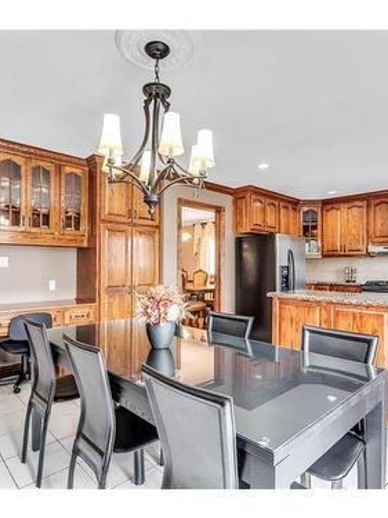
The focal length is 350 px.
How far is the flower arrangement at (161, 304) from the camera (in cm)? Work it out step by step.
Edges: (136, 304), (187, 304)
True span ~ 28.0 cm
Span in the image = 187 - 136 = 51 px
Depth = focal length * true span / span in the image = 350 * 28.0 / 51 = 192.2 cm
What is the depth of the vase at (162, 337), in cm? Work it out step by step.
Edges: (145, 326), (176, 326)
True span ~ 17.0 cm
Span in the image = 176 - 145 = 31 px
Depth = focal length * true span / span in the image = 350 * 17.0 / 31 = 191.9 cm
